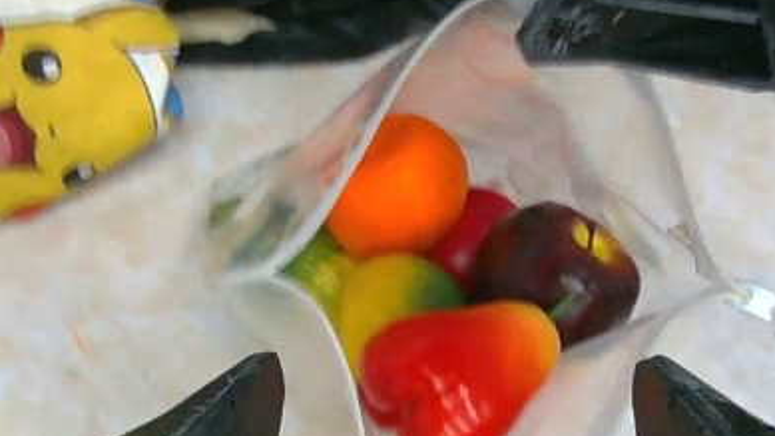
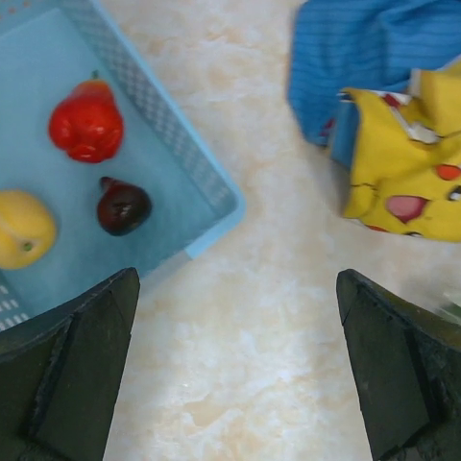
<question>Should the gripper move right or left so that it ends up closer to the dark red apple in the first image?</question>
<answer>Right.</answer>
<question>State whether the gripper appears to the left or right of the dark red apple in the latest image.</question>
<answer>Right.</answer>
